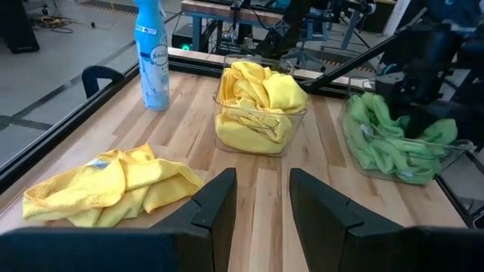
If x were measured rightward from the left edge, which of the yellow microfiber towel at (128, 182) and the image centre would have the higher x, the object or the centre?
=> the centre
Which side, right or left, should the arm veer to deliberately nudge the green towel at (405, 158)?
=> right
